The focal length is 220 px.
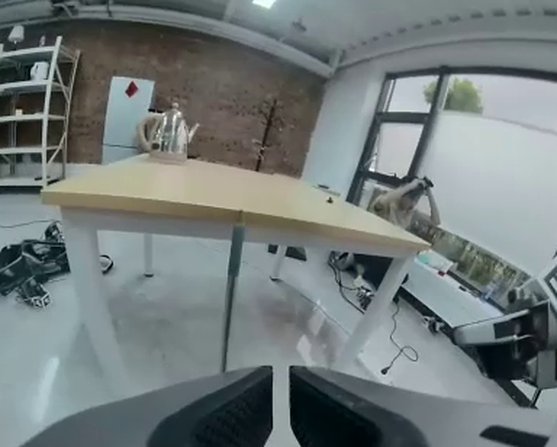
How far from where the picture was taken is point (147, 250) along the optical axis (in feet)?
3.890

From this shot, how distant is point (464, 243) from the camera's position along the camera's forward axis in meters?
1.787

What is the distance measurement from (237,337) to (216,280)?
1.669 ft

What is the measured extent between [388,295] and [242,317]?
0.769 metres

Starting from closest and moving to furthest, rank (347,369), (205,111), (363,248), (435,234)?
(363,248) < (347,369) < (435,234) < (205,111)

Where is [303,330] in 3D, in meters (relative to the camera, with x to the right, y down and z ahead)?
(0.150, 0.610, 1.155)

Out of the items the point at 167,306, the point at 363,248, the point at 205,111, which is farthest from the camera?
the point at 205,111

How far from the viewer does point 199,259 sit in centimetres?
160.8

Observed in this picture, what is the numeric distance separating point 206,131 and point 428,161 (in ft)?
9.588

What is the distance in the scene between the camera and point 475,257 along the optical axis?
1674 millimetres

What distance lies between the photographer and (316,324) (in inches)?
48.56

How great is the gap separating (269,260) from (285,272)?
20.1 centimetres

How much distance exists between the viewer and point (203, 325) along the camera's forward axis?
3.212ft

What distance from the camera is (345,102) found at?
10.293 ft

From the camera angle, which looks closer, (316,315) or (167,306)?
(167,306)

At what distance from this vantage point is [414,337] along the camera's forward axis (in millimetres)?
1329

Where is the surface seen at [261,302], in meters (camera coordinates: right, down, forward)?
(-0.105, 0.494, 1.306)

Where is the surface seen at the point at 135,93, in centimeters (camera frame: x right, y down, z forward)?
(-159.1, -154.7, 214.3)

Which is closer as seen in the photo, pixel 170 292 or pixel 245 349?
pixel 245 349

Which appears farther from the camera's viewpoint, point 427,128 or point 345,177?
point 345,177

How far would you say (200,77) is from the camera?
9.352 ft

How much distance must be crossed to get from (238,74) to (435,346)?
399.0 centimetres

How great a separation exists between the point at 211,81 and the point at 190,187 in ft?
10.729
